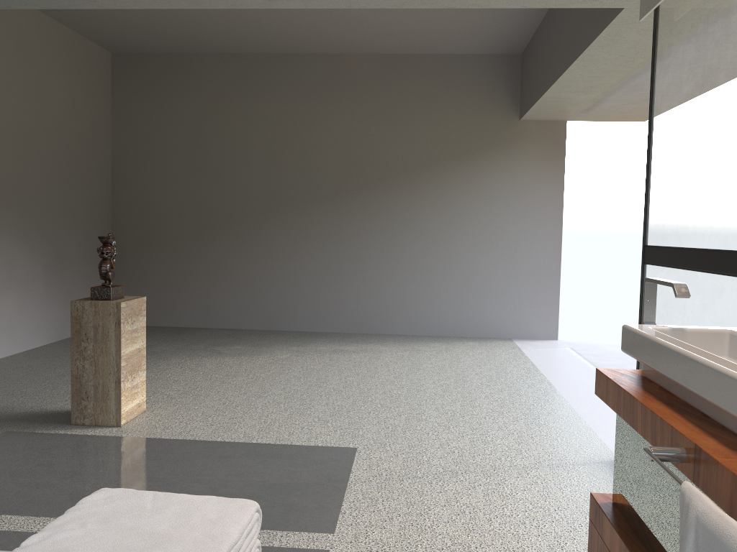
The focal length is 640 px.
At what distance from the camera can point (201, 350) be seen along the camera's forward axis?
19.0ft

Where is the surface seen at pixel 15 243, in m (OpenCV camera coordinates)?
(-2.99, -0.22, 5.40)

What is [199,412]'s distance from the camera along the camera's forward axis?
3864 millimetres

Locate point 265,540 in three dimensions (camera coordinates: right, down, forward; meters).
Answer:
(-0.37, 0.98, 2.29)

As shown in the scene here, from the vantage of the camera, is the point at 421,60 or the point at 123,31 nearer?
the point at 123,31

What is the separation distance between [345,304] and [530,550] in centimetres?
481

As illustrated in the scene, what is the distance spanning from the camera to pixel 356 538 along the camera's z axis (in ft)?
7.62

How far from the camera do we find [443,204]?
6816 millimetres

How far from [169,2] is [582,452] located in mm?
3218

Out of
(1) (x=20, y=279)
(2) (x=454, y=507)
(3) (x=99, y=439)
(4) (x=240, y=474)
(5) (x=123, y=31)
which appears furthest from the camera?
(5) (x=123, y=31)

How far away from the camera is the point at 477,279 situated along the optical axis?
6.84m

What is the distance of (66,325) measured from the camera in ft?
20.5

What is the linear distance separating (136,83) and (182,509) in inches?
266

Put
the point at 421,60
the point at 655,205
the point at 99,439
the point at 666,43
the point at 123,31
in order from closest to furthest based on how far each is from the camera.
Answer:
the point at 99,439, the point at 655,205, the point at 123,31, the point at 421,60, the point at 666,43

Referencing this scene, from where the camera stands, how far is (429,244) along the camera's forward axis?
22.5 feet

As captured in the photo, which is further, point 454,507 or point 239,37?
point 239,37

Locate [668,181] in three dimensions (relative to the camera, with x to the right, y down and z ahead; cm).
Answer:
(232, -68, 495)

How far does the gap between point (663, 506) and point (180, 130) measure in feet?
21.1

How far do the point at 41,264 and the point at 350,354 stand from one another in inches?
115

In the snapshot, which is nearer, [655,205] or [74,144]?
[655,205]

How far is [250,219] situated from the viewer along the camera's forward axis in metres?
6.98

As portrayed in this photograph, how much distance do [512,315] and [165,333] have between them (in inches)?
144

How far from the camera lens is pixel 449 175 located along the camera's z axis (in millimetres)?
6795
